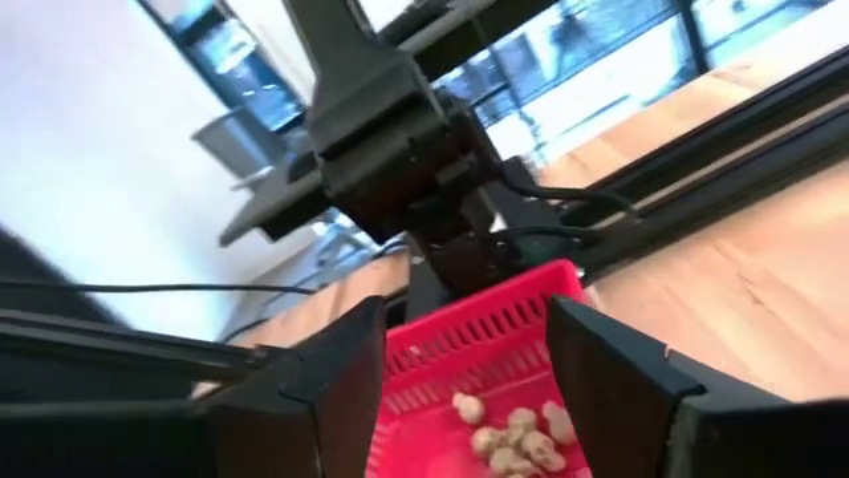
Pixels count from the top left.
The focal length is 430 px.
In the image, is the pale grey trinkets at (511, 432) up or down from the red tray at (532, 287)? down
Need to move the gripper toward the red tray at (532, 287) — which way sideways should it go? right
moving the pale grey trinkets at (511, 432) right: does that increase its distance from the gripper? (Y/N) Y
